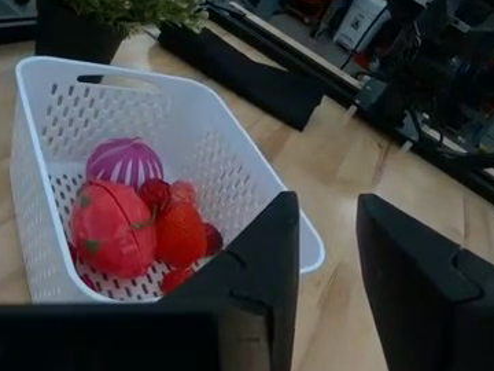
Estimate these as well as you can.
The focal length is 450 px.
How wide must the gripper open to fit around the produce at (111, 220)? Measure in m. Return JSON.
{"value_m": 0.049}
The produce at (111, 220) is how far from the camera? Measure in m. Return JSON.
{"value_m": 0.260}
